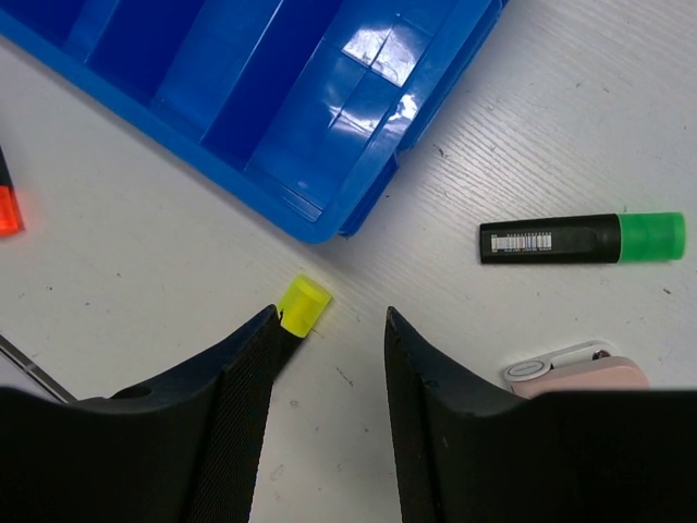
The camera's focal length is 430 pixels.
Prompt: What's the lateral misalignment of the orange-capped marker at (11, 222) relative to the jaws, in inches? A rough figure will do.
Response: left 10

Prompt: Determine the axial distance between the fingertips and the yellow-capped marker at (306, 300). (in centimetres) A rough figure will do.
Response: 7

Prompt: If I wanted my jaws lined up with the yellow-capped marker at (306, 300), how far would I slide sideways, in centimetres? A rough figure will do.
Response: left 2

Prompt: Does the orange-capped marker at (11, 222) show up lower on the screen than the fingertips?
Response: no

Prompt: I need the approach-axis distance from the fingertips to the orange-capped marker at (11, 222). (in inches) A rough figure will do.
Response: 5

